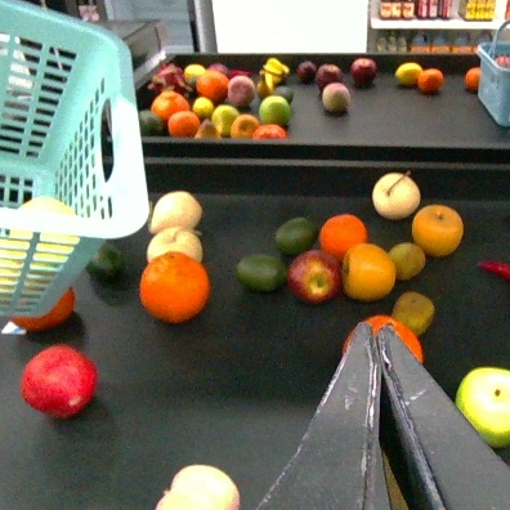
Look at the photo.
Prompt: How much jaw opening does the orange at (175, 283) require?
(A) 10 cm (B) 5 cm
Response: A

